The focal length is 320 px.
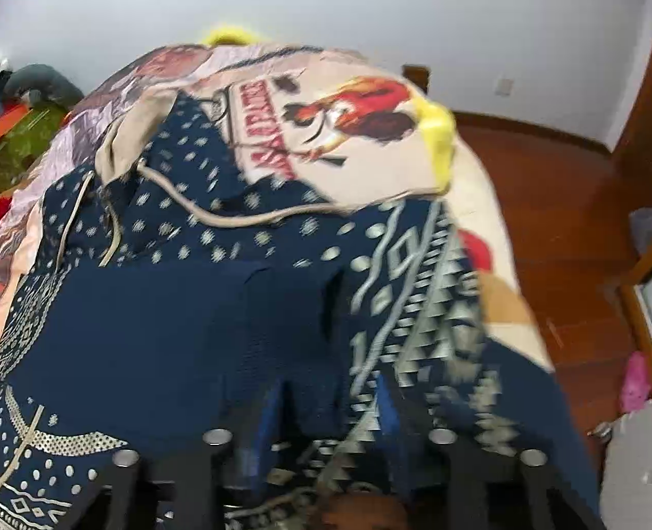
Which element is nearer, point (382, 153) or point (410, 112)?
point (382, 153)

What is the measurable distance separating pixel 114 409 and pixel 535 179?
153.7cm

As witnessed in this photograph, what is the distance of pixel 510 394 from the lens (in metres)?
0.138

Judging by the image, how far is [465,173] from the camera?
0.377 m

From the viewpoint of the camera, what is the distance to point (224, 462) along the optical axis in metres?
0.064

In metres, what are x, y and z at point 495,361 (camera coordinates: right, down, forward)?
(0.091, 0.050, 0.145)

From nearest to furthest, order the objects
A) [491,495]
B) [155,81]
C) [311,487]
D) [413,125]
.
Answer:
1. [491,495]
2. [311,487]
3. [413,125]
4. [155,81]

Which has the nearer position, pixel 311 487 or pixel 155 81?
pixel 311 487

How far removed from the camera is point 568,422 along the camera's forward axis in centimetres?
14.2

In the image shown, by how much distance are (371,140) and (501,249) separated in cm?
19.4

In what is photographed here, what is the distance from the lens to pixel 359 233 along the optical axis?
16.9 centimetres

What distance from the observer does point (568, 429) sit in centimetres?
13.8

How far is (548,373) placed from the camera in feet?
0.513

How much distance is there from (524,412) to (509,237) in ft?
3.240

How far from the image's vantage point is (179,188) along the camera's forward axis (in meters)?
0.249

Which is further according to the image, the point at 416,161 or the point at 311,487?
the point at 416,161

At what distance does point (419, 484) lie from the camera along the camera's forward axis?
58 mm

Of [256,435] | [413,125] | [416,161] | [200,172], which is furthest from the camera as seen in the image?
[413,125]

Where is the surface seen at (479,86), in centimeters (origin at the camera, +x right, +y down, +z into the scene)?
(73.7, -88.8, 123.0)

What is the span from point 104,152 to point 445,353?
381 millimetres

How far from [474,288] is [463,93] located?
5.097ft

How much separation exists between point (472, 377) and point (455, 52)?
1512 millimetres

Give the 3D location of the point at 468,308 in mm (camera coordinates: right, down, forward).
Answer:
(62, 18, 127)
